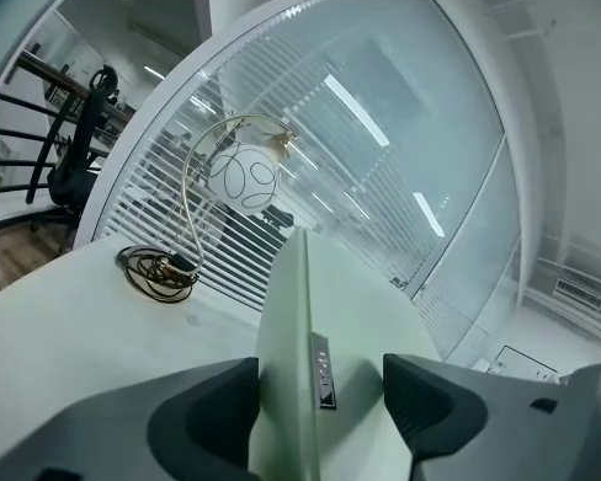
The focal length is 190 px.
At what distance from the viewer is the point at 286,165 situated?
469 mm

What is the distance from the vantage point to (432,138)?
56.3 centimetres

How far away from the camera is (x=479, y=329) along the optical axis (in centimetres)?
112.7

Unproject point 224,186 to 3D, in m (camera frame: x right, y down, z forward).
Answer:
(-0.119, -0.087, 0.286)

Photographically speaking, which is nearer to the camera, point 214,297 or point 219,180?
point 219,180

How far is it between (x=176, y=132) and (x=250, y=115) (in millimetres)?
195

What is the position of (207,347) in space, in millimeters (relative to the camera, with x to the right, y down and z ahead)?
(-159, 172, 263)

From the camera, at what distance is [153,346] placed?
7.79 inches

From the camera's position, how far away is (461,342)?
1.040 metres

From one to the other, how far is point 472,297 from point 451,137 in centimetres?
101.9

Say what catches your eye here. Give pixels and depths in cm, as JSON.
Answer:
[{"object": "panel", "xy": [296, 348], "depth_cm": 6.9}]

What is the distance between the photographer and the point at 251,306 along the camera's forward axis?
19.23 inches

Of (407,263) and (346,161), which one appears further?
(407,263)

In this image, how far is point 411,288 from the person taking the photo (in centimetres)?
69.2

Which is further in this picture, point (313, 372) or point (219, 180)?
point (219, 180)

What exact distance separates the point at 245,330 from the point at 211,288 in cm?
13.9

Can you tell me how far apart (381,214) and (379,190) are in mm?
80

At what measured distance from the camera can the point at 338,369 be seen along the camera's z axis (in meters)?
0.067
